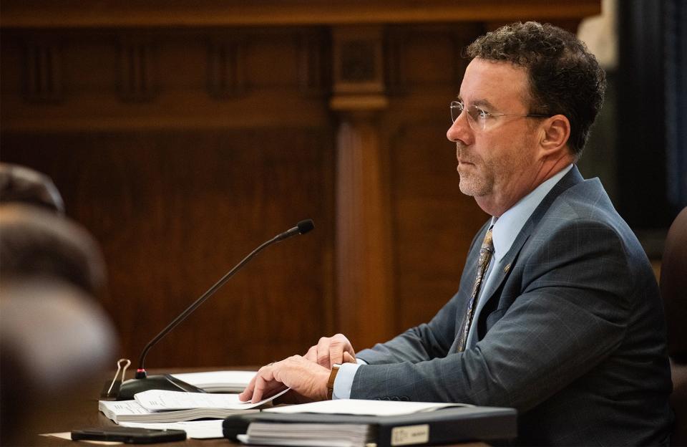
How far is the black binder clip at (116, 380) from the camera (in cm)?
615.4
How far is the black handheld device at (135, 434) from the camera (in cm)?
576.4
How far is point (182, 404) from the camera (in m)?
5.980
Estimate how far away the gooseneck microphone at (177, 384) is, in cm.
617.7
